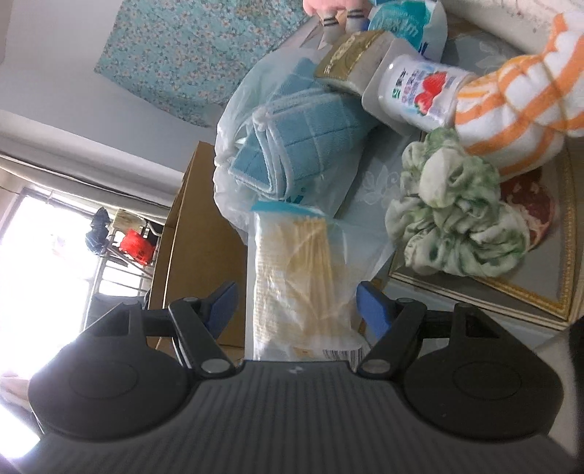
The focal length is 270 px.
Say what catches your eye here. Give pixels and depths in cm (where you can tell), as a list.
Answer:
- gold-wrapped pack (347, 58)
- floral cloth (189, 51): 140.3 cm
- strawberry-labelled white bottle (419, 91): 14.1 cm

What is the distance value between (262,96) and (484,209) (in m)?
0.238

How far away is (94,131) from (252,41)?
1136 millimetres

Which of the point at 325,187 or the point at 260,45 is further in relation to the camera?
the point at 260,45

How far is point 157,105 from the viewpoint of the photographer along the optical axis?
1672 mm

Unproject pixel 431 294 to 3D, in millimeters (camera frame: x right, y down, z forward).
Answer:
(83, 43, 148)

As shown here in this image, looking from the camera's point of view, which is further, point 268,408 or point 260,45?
point 260,45

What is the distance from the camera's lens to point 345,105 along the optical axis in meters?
0.207

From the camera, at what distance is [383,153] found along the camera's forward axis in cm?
22.2

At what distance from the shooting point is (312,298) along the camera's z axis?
0.131m

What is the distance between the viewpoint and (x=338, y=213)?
0.253 metres

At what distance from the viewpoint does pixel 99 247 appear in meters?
1.885

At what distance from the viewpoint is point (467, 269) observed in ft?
0.390

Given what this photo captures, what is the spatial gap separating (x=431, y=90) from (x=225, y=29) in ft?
5.656

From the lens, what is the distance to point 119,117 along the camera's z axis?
1424mm

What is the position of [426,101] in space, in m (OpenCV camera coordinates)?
(0.077, -0.073, 0.137)

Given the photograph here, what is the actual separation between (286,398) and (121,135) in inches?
71.73

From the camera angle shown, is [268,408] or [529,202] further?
[529,202]
